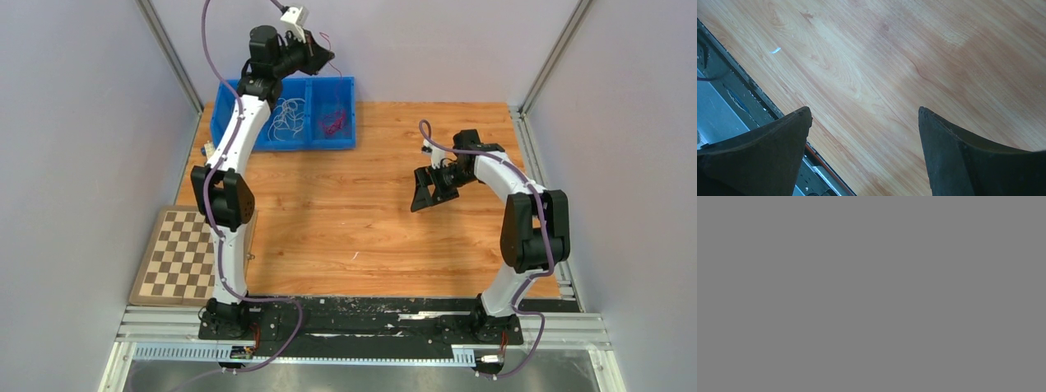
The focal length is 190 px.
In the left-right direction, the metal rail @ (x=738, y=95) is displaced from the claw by 297 mm left.
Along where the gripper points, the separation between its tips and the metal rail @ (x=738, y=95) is 181 mm.
